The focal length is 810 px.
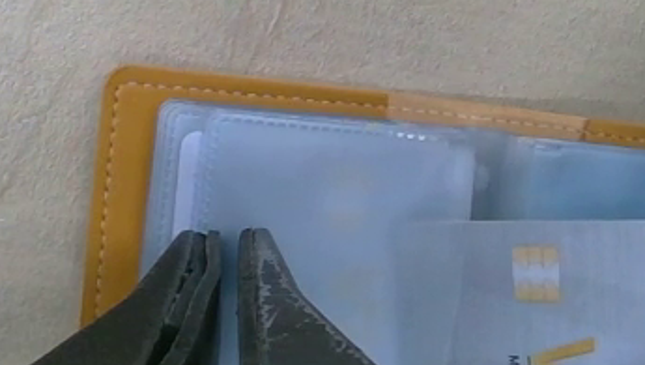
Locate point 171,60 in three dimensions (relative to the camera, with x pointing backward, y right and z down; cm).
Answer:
(-15.7, -3.0, -2.4)

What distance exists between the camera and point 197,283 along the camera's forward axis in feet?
0.38

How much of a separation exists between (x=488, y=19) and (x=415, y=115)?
25mm

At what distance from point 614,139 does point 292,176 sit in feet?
0.24

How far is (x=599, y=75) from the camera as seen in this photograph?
178 millimetres

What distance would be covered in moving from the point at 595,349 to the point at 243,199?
7.1 cm

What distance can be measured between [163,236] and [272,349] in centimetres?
7.0

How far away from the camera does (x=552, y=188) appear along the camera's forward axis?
0.17 metres

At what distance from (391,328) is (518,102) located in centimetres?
5.5

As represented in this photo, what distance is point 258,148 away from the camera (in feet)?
0.50

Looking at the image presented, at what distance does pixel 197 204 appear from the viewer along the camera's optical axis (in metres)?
0.15

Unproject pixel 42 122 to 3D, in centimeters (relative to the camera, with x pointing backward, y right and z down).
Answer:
(-15.4, -5.5, -1.2)

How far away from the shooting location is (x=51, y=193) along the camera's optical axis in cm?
15.7

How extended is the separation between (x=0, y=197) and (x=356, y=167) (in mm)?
70

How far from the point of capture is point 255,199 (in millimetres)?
154

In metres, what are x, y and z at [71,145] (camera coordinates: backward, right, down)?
(-0.156, -0.050, -0.007)

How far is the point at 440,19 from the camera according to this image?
0.17 m

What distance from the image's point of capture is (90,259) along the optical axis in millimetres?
162
